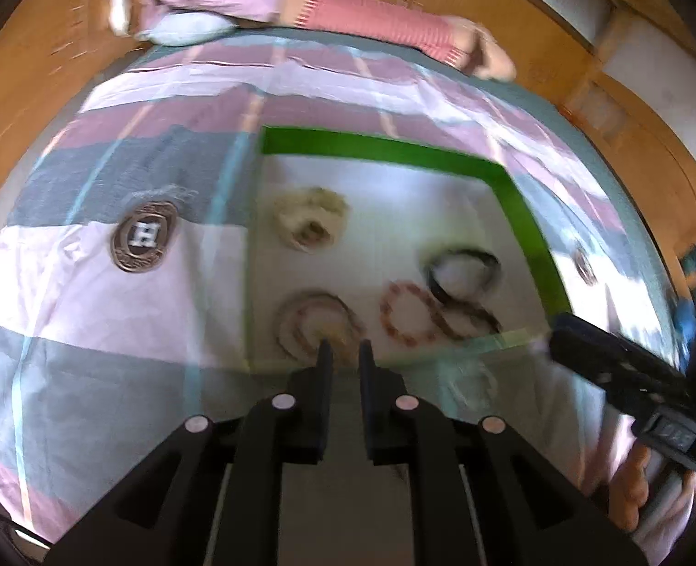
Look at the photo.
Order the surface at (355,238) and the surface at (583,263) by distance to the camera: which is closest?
surface at (355,238)
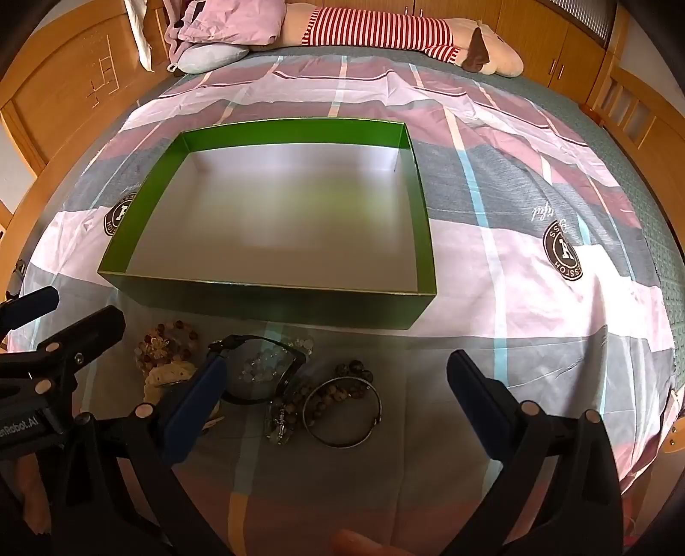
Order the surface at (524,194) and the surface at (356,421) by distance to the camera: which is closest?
surface at (356,421)
